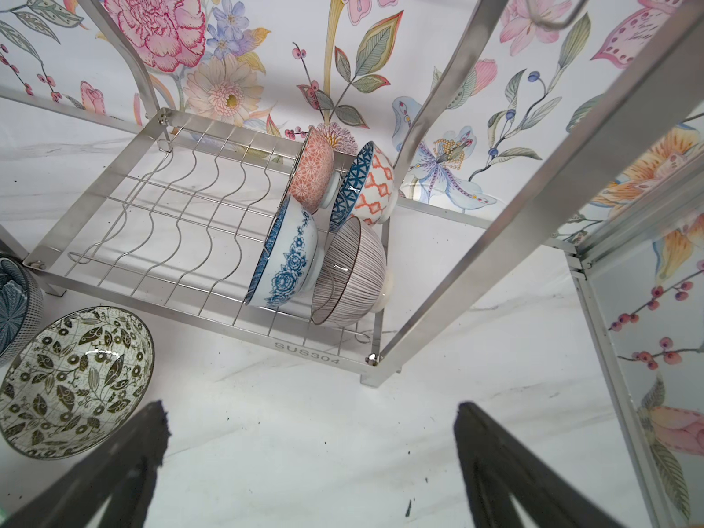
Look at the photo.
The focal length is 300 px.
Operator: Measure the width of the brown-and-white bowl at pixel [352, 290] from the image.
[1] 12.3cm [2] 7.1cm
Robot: 2
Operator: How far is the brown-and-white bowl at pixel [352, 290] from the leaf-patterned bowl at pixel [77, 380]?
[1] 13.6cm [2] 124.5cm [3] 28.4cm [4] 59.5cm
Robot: 3
